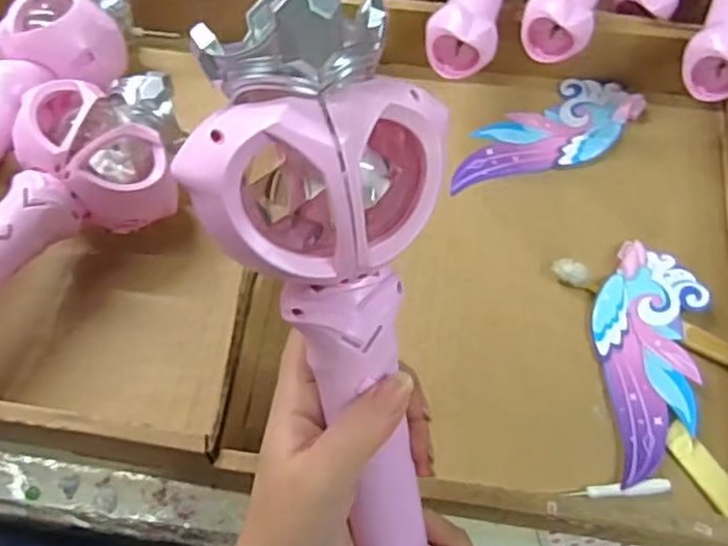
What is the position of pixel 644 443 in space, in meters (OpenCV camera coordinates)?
(0.181, 0.111, 0.438)

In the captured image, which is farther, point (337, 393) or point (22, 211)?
point (22, 211)

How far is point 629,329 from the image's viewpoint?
0.473m

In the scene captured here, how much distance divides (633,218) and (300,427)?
0.342 metres

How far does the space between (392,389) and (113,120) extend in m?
0.307

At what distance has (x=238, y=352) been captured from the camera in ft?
1.374

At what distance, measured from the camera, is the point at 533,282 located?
0.498m

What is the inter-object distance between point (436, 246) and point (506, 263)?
0.175ft

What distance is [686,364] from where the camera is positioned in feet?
1.496

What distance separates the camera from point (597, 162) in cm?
54.1

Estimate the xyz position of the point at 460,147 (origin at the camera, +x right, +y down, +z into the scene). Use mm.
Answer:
(76, -99, 544)

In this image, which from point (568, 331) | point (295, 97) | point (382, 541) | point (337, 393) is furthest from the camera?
point (568, 331)

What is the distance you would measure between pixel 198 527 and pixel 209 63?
0.304 m

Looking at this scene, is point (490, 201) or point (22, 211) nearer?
point (22, 211)

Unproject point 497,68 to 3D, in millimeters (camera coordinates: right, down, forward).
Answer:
(113, -173, 586)

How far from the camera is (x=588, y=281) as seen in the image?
0.489 metres

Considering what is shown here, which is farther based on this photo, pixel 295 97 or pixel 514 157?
pixel 514 157

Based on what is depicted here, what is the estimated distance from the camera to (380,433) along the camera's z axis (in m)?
0.277

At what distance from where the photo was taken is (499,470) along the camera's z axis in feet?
1.457

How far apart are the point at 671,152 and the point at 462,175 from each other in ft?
0.552

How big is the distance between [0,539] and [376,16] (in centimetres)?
49.1

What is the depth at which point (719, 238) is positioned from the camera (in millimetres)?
517

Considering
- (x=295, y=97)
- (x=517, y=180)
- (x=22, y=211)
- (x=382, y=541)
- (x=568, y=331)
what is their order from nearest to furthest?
(x=295, y=97) → (x=382, y=541) → (x=22, y=211) → (x=568, y=331) → (x=517, y=180)
